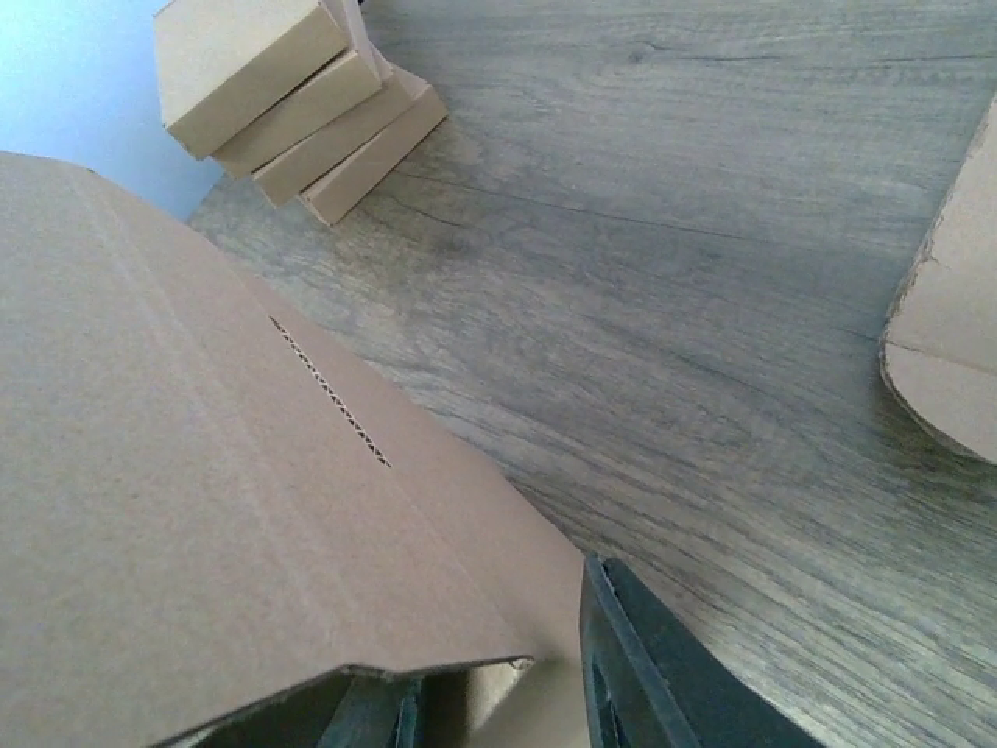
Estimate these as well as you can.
Because of the paper box at (299, 167), which side of the frame is the risky lane, right or left?
left
Which edge of the photo, left or right, is the paper box at (299, 167) farther from?
right
